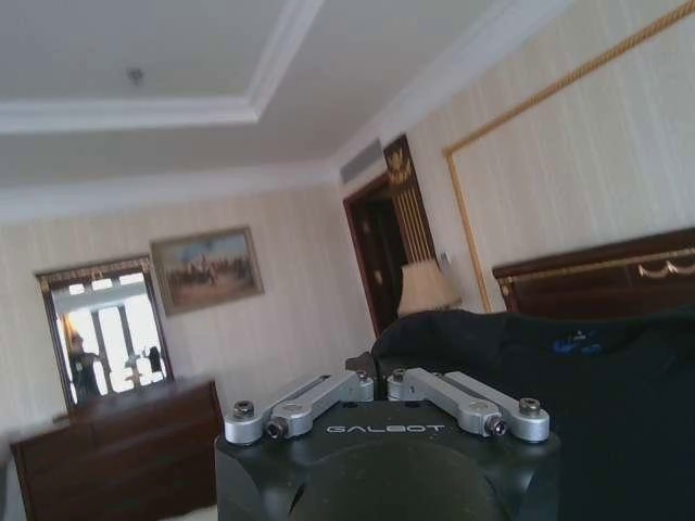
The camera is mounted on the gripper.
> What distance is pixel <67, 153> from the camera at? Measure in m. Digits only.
2.64
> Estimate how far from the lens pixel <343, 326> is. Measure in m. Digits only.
3.97
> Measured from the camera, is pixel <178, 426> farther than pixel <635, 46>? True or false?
true
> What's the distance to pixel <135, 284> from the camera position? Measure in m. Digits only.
3.21
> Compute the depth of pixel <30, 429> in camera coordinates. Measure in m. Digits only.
2.83
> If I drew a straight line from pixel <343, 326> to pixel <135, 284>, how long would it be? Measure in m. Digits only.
1.78
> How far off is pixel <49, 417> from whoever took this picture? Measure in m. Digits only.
2.90
